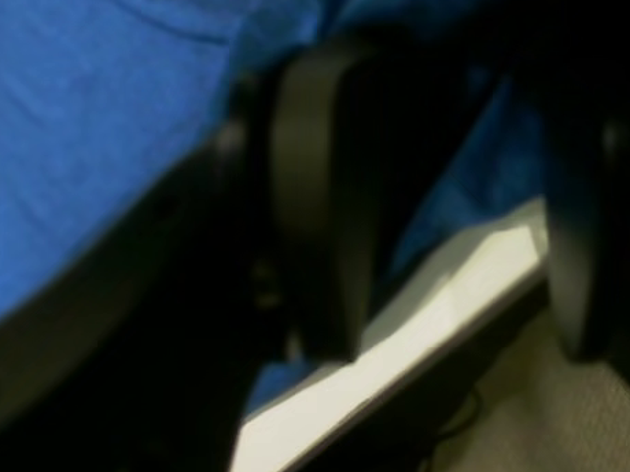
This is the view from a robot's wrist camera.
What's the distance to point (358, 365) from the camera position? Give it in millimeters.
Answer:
about 186 mm
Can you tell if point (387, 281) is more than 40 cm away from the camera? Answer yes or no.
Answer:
no
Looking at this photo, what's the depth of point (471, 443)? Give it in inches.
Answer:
about 47.5 in
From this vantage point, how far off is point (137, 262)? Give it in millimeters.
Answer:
about 79 mm
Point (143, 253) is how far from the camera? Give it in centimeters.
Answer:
about 8.0 cm
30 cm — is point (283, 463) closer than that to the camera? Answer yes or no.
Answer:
yes
